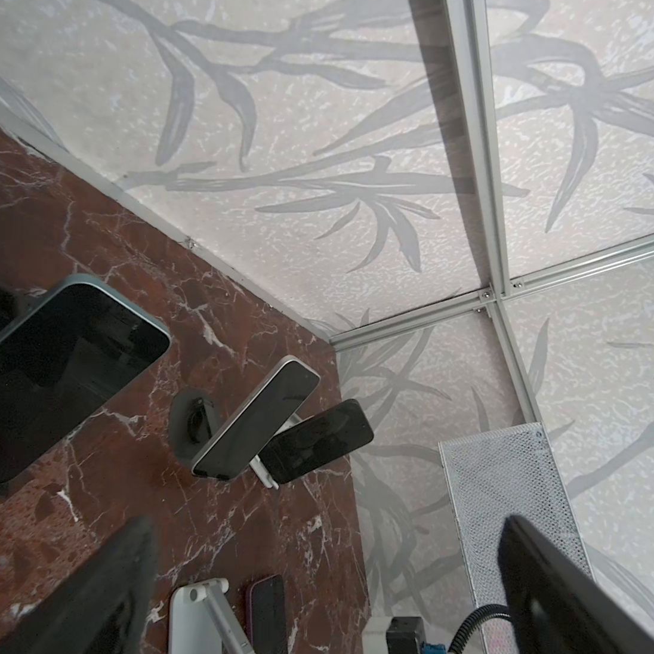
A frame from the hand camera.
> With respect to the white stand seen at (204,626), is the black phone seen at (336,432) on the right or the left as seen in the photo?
right
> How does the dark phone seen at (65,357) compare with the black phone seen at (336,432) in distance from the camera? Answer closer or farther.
closer
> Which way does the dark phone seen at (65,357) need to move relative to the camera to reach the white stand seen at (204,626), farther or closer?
farther
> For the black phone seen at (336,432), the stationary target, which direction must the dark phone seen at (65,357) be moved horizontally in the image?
right
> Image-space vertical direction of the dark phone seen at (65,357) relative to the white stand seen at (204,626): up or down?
up
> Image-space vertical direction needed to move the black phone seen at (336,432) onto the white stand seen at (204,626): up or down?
down
